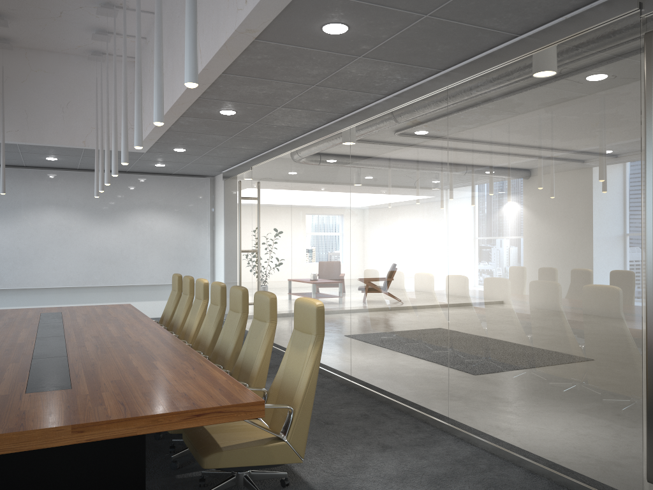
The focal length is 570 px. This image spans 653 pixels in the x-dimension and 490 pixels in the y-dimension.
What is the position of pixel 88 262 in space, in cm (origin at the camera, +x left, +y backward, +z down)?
(512, -1220, 38)

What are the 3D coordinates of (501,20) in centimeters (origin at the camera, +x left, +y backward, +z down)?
(-132, -426, -169)

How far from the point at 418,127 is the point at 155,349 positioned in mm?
3411

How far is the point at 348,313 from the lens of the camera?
7.32 m

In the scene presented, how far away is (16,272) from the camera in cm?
1159

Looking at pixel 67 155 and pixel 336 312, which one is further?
pixel 67 155

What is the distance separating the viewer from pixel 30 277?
11708 mm

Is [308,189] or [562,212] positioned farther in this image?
[308,189]

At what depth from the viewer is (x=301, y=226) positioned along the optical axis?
8.70 meters

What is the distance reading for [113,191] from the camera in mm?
12414

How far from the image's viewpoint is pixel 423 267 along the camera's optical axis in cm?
585

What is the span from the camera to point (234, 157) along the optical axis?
422 inches

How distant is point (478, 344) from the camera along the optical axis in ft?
16.7

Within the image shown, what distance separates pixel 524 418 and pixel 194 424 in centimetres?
278

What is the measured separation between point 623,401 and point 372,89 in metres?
3.87

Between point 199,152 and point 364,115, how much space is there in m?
4.25

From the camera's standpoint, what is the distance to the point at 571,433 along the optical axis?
418 cm

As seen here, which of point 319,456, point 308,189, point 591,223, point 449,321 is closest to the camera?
point 591,223

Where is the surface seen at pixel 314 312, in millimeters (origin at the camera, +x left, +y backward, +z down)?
(88, -4196, 504)

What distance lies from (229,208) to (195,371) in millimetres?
8347

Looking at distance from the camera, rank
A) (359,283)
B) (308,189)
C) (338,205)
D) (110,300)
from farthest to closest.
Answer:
1. (110,300)
2. (308,189)
3. (338,205)
4. (359,283)

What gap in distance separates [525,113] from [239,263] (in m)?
7.33

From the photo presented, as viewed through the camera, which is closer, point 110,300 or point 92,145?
point 92,145
